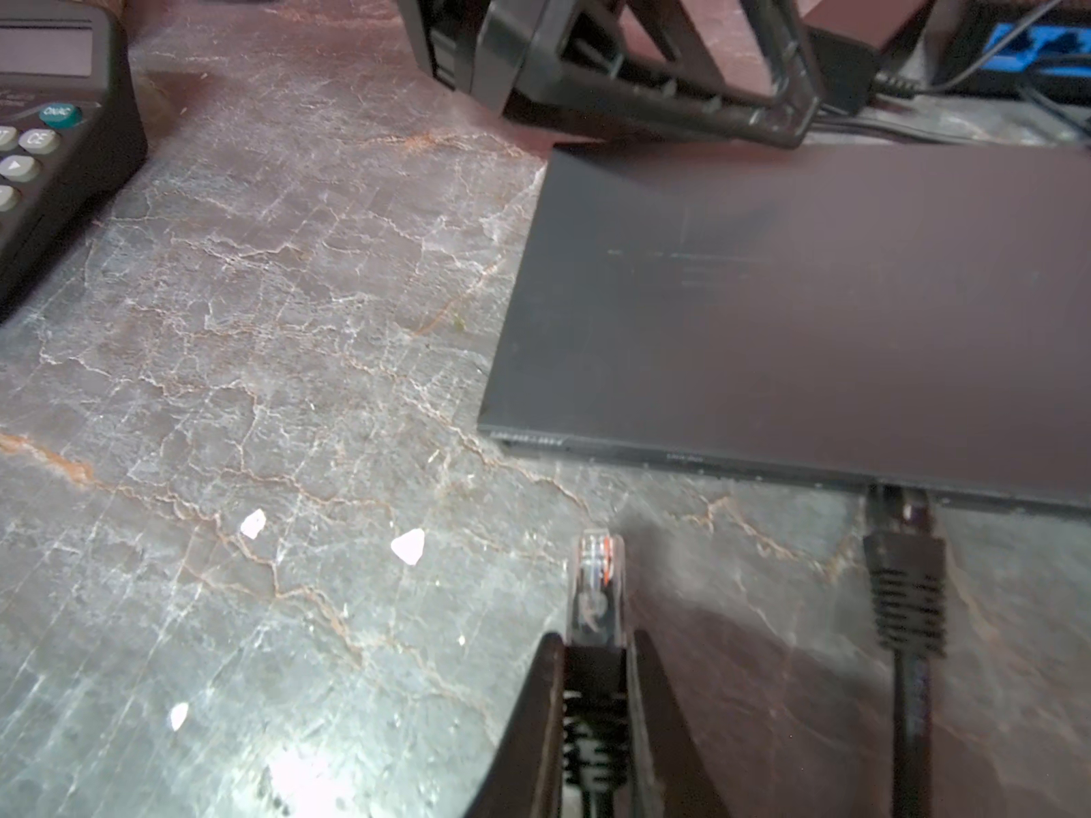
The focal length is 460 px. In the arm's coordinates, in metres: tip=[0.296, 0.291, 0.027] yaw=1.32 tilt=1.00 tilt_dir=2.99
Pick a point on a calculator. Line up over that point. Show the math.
Calculator: pixel (43, 138)
Spot straight below the gripper: (593, 662)
Gap right in the picture ~ -0.226 m
Gap up in the picture ~ 0.183 m
Picture right, in the arm's axes = (cos(yaw), sin(yaw)) = (cos(1.32), sin(1.32)) = (0.248, 0.969)
Picture up, in the arm's axes = (-sin(yaw), cos(yaw)) = (-0.969, 0.248)
Move = gap right * picture right + gap up * picture up = -0.226 * (0.248, 0.969) + 0.183 * (-0.969, 0.248) = (-0.233, -0.174) m
Goal = tip + move = (0.296, 0.291) + (-0.233, -0.174) = (0.063, 0.117) m
Length of the move = sqrt((-0.233)**2 + (-0.174)**2) = 0.291 m
Lined up before moving (within 0.02 m)? 0.291 >= 0.02, so no
